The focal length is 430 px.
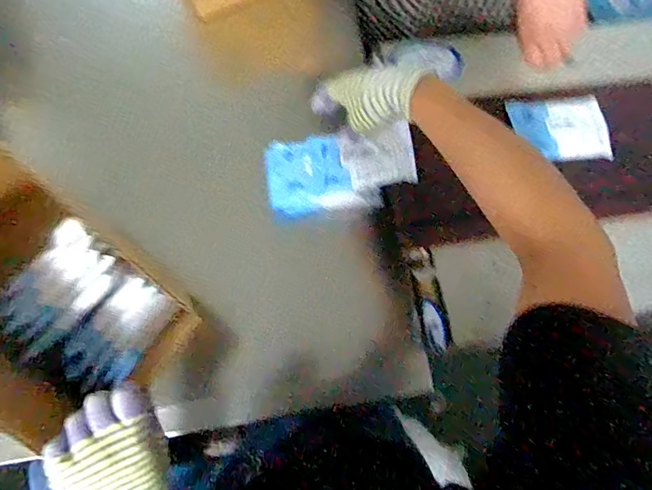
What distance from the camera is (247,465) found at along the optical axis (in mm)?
606

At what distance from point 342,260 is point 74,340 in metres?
0.334

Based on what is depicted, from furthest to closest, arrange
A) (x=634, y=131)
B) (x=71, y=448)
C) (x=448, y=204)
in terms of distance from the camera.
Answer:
(x=634, y=131) > (x=448, y=204) > (x=71, y=448)

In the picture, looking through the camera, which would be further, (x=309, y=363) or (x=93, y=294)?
(x=309, y=363)

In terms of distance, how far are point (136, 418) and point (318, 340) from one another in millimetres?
303

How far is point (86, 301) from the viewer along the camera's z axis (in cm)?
45.6

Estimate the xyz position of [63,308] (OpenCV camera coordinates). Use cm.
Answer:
(-27.0, 6.5, 44.7)

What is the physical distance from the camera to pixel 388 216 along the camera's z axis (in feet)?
1.866

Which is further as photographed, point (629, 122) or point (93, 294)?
point (629, 122)

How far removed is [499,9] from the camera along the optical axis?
648 mm

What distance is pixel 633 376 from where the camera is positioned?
0.286 metres

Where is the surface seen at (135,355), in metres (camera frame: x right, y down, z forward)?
(-0.209, 0.121, 0.478)

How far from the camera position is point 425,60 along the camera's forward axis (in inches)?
24.89

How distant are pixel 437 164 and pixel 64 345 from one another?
0.462m

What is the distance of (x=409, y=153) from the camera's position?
0.546 metres

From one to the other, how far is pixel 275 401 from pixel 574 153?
1.812 feet

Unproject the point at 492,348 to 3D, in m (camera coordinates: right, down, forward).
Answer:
(0.177, 0.109, 0.462)

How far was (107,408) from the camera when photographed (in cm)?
35.9

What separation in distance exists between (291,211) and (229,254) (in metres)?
0.315

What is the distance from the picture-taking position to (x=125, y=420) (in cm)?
35.4

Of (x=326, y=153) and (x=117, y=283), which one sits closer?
(x=117, y=283)

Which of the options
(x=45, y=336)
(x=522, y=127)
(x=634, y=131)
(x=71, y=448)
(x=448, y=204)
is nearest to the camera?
(x=71, y=448)

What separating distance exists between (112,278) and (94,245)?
0.040m
